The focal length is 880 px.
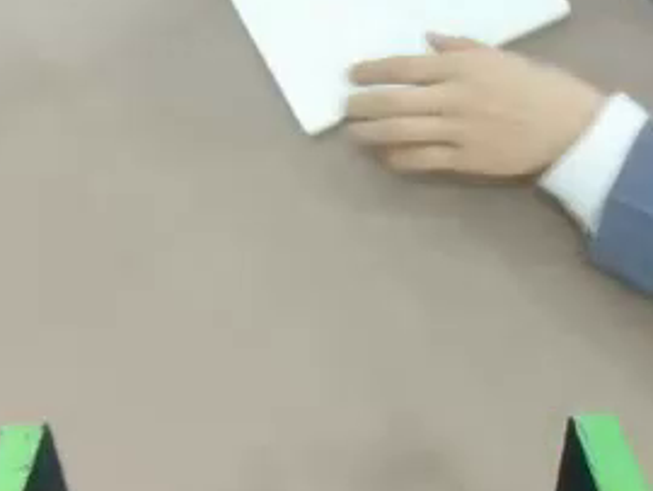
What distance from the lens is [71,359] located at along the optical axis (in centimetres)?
53.7

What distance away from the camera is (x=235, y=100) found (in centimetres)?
58.4

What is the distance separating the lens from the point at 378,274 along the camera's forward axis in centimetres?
54.2

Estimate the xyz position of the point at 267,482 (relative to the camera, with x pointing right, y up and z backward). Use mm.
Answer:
(-36, -140, -507)

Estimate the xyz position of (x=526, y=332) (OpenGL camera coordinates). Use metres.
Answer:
(0.121, -0.053, -0.525)

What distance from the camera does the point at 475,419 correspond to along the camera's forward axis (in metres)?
0.51

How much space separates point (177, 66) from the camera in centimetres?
59.6

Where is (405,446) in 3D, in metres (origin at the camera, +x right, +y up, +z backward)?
(0.045, -0.118, -0.509)

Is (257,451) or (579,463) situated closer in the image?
(579,463)

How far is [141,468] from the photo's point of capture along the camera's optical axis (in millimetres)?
514

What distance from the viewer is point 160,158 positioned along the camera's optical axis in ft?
1.89

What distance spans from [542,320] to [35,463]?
44.1 centimetres

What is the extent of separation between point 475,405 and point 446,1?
0.28 m

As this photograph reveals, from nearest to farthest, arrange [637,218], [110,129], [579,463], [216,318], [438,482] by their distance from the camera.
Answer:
[579,463] < [637,218] < [438,482] < [216,318] < [110,129]

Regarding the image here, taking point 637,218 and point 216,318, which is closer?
point 637,218

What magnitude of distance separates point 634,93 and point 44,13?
0.43 metres

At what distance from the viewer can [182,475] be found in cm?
51.1

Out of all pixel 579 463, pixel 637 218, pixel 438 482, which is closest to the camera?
pixel 579 463

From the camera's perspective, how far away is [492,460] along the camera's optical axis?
50.3 centimetres

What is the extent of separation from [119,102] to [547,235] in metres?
0.30

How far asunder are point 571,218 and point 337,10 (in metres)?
0.22

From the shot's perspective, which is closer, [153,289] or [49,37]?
[153,289]

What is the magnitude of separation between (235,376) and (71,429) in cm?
10.9
